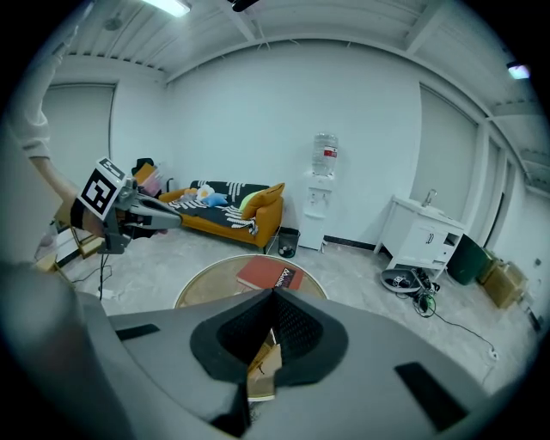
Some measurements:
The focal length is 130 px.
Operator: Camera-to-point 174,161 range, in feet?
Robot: 6.7 ft.
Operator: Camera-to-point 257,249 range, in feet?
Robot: 4.9 ft.
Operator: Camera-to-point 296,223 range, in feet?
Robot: 5.9 ft.
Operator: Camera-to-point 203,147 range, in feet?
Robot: 5.8 ft.
